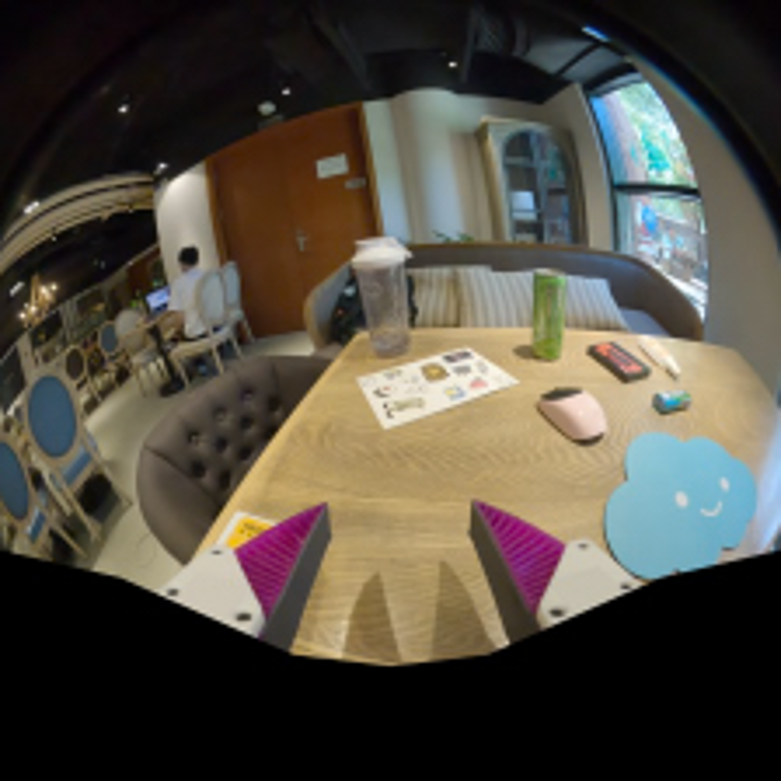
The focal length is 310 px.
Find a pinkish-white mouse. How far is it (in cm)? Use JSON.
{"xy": [577, 416], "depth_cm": 31.3}
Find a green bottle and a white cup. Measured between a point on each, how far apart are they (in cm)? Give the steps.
Green bottle: pixel (549, 312), depth ≈ 43.8 cm
White cup: pixel (381, 294), depth ≈ 50.4 cm
Offset in the image plane ≈ 27.5 cm
Depth offset = 50.4 − 43.8 = 6.6 cm
Distance = √(offset in the image plane² + depth offset²) = √(27.5² + 6.6²) = 28.3 cm
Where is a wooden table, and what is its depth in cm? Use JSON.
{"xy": [420, 489], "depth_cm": 29.3}
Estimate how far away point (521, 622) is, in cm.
6.6
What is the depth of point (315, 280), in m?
3.048
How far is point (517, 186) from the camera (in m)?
1.972
